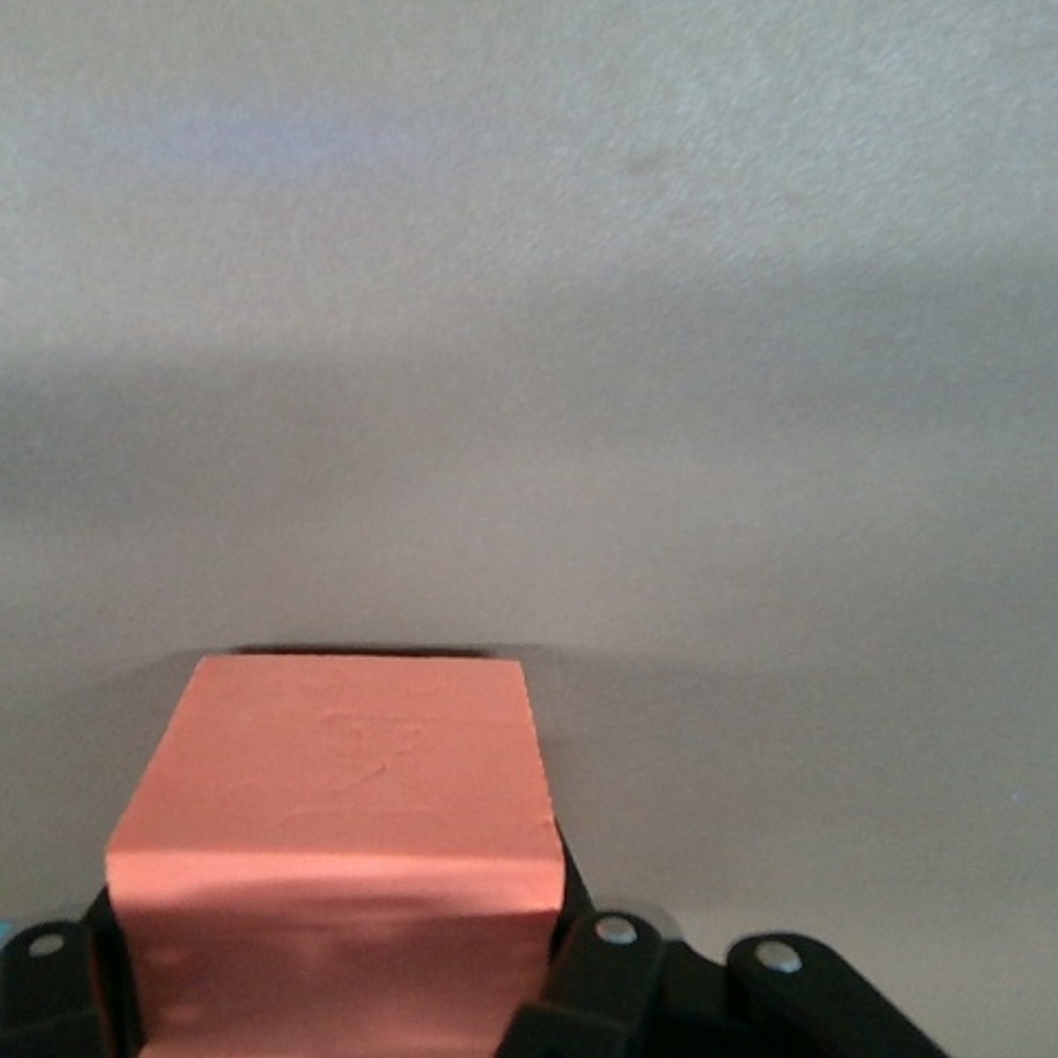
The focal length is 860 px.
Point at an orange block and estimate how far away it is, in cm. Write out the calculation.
Location: (333, 854)
Edge pixels: (109, 856), (560, 856)
Size in the image = 560 - 109 = 451 px
Real size ≈ 6.0 cm
Depth = focal length * real size / size in the image = 860 * 6.0 / 451 = 11.4 cm
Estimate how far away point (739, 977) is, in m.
0.102
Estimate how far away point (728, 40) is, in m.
0.146
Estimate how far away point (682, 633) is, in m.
0.177
